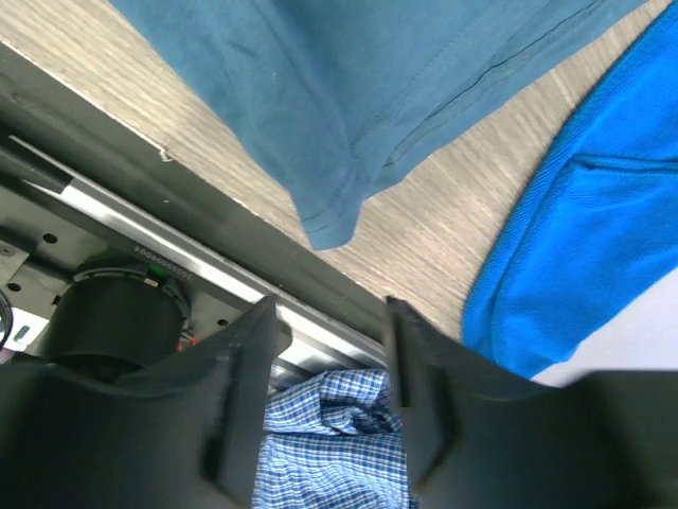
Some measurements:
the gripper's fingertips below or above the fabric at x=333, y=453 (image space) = above
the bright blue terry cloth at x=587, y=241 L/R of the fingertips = right
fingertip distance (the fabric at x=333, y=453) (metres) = 0.20
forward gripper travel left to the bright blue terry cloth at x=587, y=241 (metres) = 0.08
